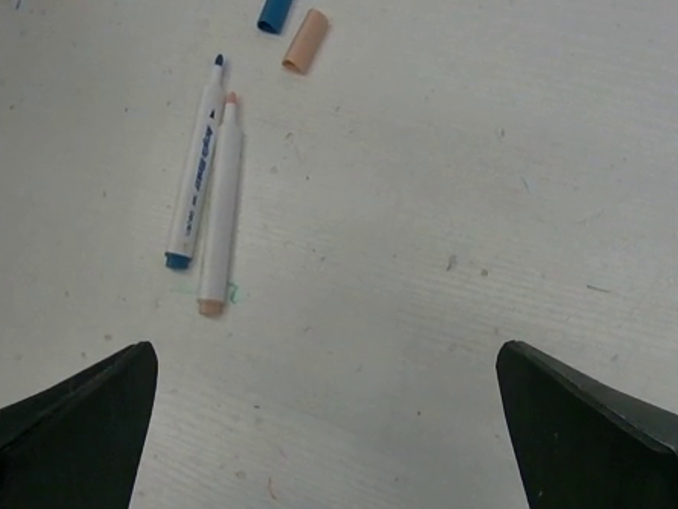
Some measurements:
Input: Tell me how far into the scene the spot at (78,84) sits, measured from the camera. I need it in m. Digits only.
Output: 0.324
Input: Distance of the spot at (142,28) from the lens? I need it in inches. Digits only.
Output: 12.7
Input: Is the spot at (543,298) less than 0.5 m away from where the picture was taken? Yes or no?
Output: yes
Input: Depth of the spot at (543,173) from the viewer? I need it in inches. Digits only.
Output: 10.6
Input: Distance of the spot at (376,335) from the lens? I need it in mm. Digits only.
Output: 270
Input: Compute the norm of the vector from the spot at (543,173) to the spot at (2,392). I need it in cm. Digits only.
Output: 28.5
